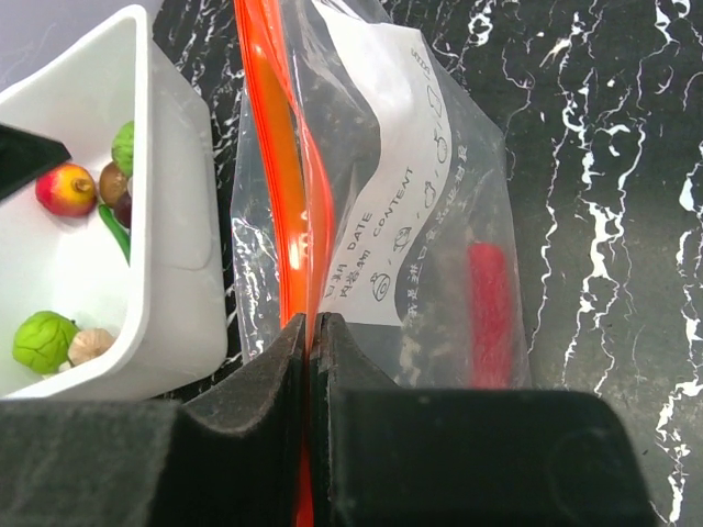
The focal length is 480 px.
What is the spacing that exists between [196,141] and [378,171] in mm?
425

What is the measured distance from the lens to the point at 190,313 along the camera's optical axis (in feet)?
1.372

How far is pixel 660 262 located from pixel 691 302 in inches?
1.31

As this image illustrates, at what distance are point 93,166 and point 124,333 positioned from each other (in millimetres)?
448

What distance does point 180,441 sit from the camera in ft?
0.124

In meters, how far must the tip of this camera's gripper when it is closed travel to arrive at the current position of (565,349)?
0.264

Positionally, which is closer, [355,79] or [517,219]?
[355,79]

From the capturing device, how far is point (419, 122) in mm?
162

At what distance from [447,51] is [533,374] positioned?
13.28 inches

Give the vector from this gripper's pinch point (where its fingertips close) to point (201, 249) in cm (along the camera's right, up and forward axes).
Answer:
(-13.5, 3.2, 31.3)

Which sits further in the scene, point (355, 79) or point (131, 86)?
point (131, 86)

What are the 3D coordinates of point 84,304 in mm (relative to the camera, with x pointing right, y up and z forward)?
(-336, -52, 585)

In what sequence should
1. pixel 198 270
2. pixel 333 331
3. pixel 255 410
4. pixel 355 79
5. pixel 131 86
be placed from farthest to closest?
pixel 131 86 > pixel 198 270 > pixel 355 79 > pixel 333 331 > pixel 255 410

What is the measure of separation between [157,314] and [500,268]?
27.1cm

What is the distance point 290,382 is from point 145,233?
31.3 cm

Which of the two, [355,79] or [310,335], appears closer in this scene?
[310,335]

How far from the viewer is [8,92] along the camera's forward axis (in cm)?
57.0

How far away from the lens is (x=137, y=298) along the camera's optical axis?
13.57 inches

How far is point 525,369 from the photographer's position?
0.349 meters

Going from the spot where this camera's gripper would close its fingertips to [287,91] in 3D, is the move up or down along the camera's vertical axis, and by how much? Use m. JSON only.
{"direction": "up", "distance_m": 0.071}

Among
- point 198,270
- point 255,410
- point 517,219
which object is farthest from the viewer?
point 198,270

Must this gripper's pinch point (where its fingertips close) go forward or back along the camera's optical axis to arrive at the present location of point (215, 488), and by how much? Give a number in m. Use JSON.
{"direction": "back", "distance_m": 0.101}

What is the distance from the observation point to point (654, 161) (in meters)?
0.371

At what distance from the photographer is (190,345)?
415 millimetres

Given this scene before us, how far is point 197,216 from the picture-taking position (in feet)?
1.546

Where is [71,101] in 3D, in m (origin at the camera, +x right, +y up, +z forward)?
(-0.355, 0.206, 0.592)

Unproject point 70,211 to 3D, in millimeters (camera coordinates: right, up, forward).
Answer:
(-375, 70, 623)
